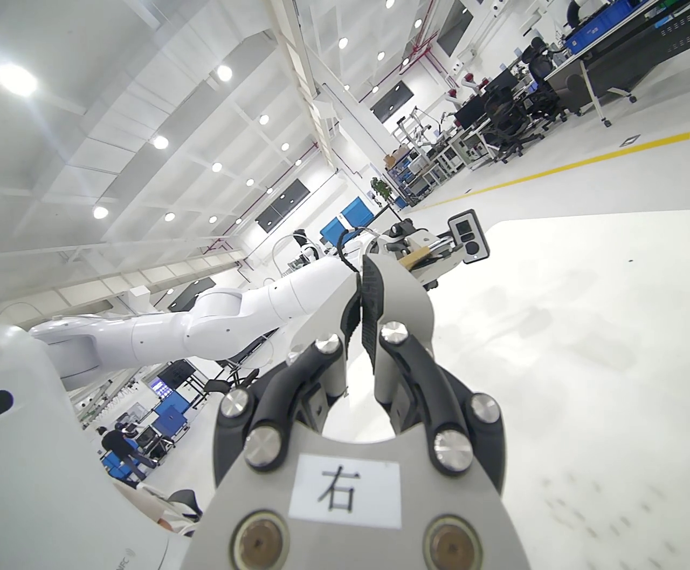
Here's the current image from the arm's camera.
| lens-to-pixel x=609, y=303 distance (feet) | 1.0 |
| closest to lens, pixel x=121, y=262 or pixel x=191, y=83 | pixel x=191, y=83 |
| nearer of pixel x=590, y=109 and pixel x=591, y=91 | pixel x=591, y=91 |
